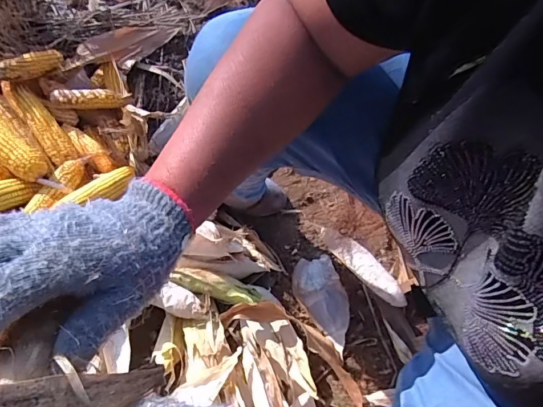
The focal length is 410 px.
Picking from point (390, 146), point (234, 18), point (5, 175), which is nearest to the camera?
point (390, 146)

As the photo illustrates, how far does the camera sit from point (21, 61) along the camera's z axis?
2.519 ft

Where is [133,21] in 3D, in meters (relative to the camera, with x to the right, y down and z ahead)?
(-0.316, -0.407, 0.907)

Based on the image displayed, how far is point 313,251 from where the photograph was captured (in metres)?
0.790

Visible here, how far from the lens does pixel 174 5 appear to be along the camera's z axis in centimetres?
99.1

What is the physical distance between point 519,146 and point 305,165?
0.856 feet

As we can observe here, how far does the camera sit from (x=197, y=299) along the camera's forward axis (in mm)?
714

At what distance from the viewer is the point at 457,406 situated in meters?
0.359

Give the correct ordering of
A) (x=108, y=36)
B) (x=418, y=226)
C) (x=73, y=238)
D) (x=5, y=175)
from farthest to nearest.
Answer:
(x=108, y=36), (x=5, y=175), (x=418, y=226), (x=73, y=238)

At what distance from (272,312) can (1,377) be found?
0.559 metres

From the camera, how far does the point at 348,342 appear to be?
741 mm

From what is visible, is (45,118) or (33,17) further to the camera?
(33,17)

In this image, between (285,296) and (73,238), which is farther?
(285,296)

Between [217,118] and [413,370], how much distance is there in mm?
320

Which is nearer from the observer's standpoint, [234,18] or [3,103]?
[234,18]

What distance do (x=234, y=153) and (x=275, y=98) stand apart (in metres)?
0.053

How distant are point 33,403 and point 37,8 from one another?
1004 millimetres

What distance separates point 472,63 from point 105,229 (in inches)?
9.18

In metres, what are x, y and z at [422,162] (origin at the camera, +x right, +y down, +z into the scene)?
(0.093, -0.025, 0.278)

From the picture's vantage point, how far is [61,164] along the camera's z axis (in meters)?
0.749

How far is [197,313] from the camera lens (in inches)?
27.92

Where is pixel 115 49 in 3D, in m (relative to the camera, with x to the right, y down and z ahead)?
(-0.339, -0.329, 0.858)

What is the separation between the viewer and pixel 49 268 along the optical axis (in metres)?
0.213
